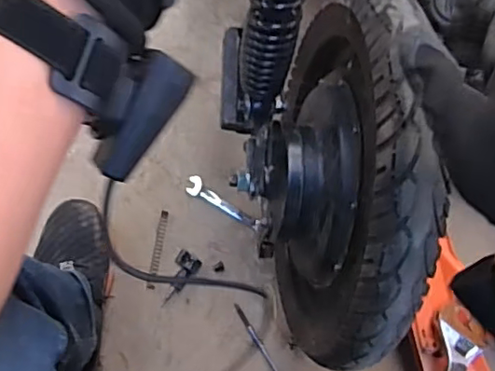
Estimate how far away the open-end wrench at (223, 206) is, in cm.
78.8
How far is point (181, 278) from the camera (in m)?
0.752
